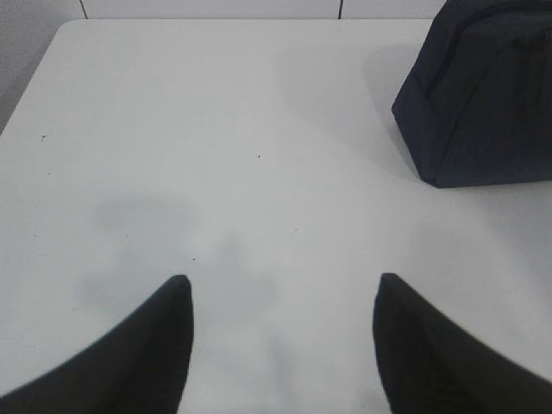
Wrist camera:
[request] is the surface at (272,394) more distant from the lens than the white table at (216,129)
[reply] nope
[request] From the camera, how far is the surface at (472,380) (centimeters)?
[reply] about 6.9 centimeters
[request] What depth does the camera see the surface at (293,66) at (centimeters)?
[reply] about 56.6 centimeters
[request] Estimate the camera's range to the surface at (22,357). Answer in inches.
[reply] about 12.6 inches
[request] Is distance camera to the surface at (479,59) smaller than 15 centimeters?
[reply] nope
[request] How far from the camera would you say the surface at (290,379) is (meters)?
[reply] about 0.318 meters
